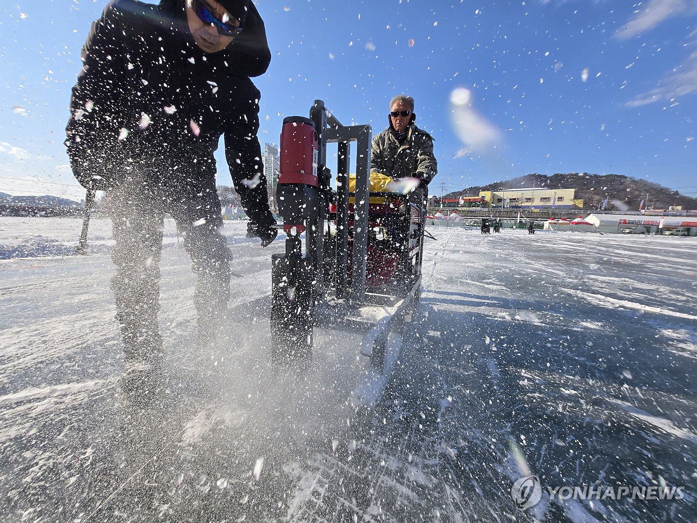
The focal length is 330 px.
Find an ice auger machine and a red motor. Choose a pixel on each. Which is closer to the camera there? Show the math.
Ice auger machine: at (341, 242), depth: about 170.9 cm
Red motor: at (298, 152), depth: about 123.6 cm
Depths: 123.6 < 170.9
Answer: red motor
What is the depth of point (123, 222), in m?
1.279
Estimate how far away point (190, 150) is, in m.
1.381
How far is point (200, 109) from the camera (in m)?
1.352
